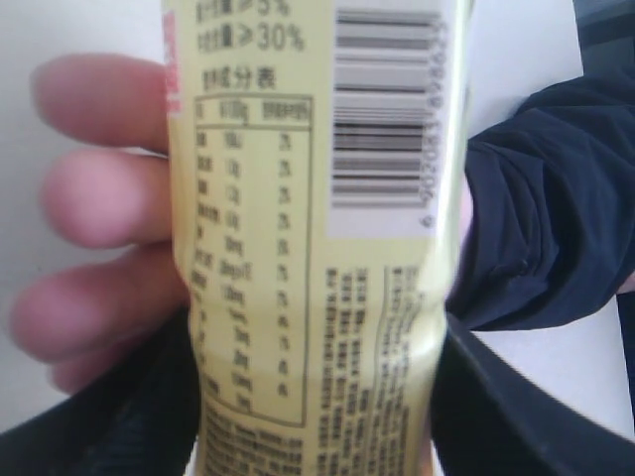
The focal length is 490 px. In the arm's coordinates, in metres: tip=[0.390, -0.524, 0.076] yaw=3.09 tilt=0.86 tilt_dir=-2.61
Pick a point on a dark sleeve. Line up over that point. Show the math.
Dark sleeve: pixel (536, 218)
Where the gripper would land: (153, 313)
Offset right in the picture: about 0.164 m
Offset up in the picture: about 0.041 m
Picture right, in the arm's axes = (cos(yaw), sin(yaw)) = (cos(3.09), sin(3.09)) = (-0.999, 0.052)
Picture up, in the arm's axes = (-sin(yaw), cos(yaw)) = (-0.052, -0.999)
Move = offset right * picture right + offset up * picture up = 0.164 * (-0.999, 0.052) + 0.041 * (-0.052, -0.999) = (-0.166, -0.032) m
Target = tip + move = (0.390, -0.524) + (-0.166, -0.032) = (0.224, -0.556) m
Distance to move = sqrt((-0.166)^2 + (-0.032)^2) = 0.169 m
Lined up to begin with (within 0.02 m)? 0.169 >= 0.02, so no
